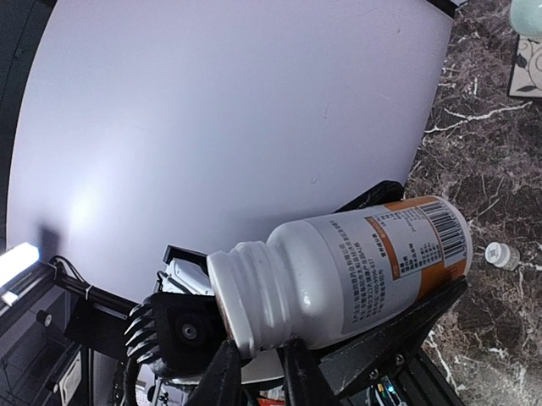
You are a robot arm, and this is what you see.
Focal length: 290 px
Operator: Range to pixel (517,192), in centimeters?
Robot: 29.1 centimeters
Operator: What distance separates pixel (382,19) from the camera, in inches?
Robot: 21.6 inches
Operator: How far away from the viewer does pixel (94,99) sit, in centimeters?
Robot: 54.8 centimeters
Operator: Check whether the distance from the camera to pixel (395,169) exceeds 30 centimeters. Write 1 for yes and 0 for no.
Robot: 1
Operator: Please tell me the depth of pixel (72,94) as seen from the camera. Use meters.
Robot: 0.539 meters
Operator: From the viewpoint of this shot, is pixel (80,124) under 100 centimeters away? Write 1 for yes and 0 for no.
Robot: 1
